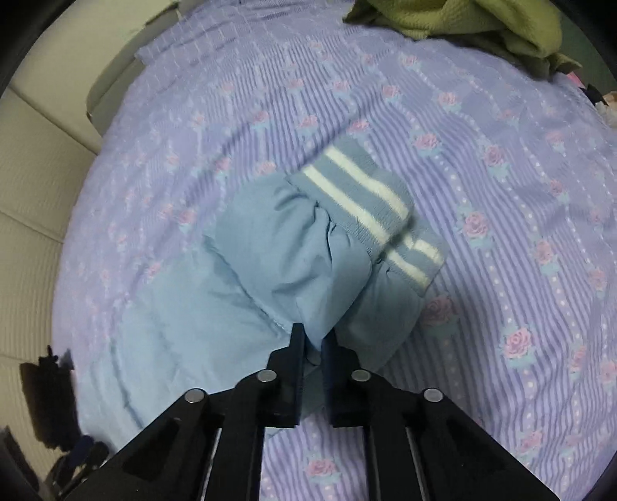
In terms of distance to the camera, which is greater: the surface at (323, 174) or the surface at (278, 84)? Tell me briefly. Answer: The surface at (278, 84) is farther.
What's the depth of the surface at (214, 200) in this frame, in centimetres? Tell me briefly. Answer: It's roughly 21.2cm from the lens.
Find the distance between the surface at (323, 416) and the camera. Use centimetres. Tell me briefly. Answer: It's roughly 12.8cm from the lens.
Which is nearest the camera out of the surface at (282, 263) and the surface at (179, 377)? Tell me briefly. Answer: I'd say the surface at (282, 263).
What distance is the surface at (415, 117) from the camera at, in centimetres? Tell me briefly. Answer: Somewhere near 16.2cm.
